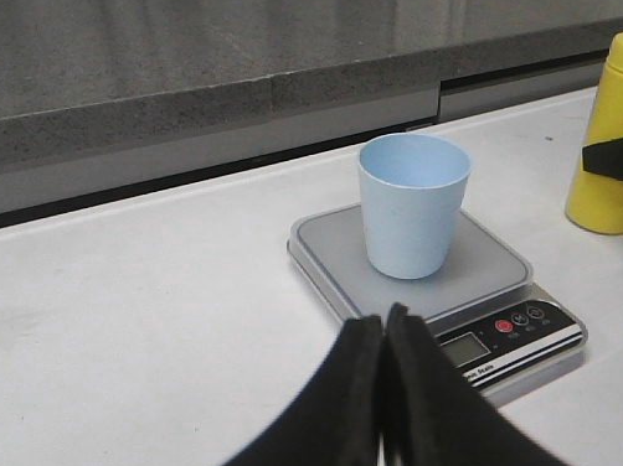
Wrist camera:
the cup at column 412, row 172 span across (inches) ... 2.5
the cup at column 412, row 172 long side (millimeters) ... 103
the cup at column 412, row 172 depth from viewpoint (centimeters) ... 44.4
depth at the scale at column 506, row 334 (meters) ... 0.409
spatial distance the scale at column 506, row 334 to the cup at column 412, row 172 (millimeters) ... 132
